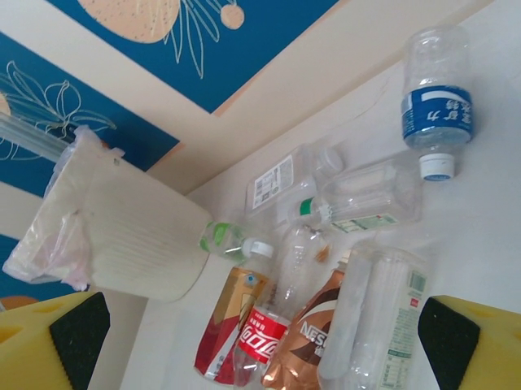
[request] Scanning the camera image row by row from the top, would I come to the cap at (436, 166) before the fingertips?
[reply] yes
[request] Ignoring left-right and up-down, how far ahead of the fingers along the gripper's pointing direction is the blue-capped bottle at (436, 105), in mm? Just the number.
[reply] 249
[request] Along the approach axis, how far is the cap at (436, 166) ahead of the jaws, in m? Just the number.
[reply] 0.225
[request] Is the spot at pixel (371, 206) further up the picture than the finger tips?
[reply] yes
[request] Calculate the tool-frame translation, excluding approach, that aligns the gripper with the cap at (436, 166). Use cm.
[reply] right by 17.1 and down by 4.4
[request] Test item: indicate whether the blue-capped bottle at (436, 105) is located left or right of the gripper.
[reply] right
